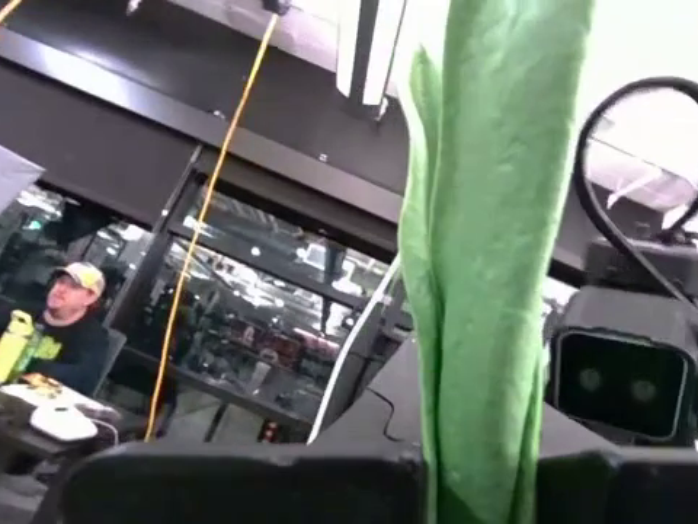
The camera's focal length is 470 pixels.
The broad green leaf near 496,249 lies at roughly 0.06 metres from the camera.
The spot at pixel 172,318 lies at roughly 3.05 metres from the camera.
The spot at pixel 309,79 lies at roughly 3.33 metres from the camera.
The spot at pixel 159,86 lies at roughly 3.20 metres from the camera.
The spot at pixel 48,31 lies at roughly 3.17 metres from the camera.
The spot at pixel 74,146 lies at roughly 3.06 metres from the camera.
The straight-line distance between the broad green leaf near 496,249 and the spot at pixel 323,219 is 3.14 metres.
